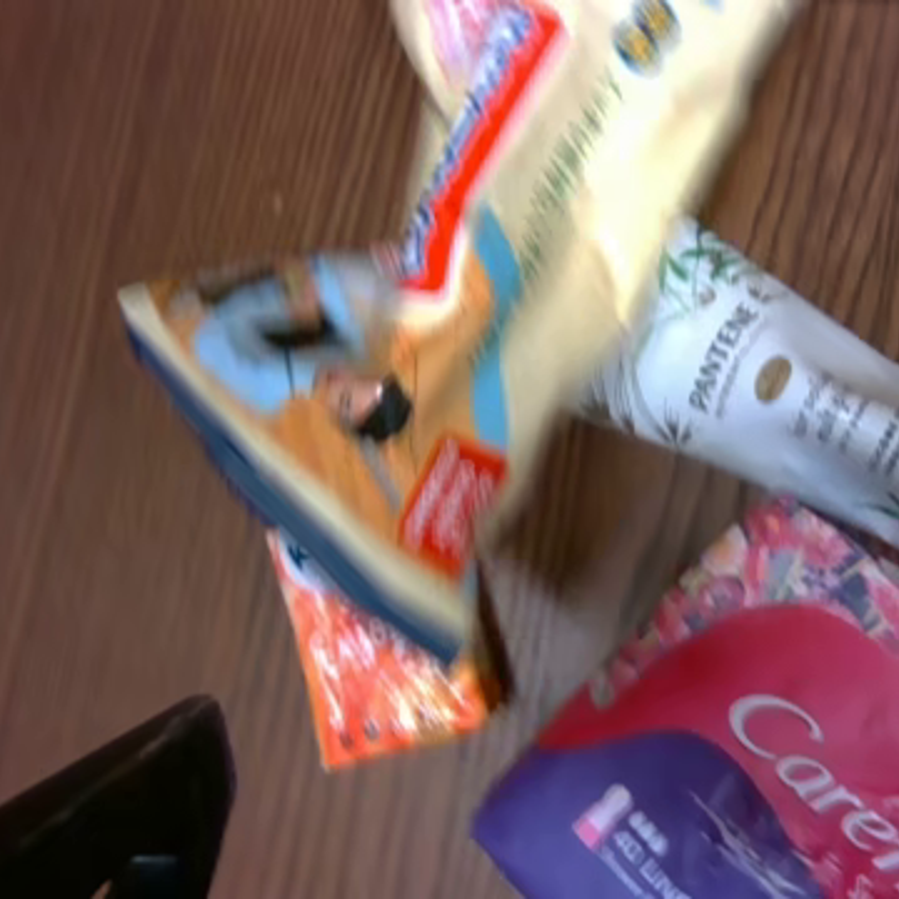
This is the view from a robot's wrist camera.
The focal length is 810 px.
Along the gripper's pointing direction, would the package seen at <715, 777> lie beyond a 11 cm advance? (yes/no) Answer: no
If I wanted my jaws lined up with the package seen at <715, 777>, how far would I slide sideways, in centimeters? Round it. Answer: right by 3 cm
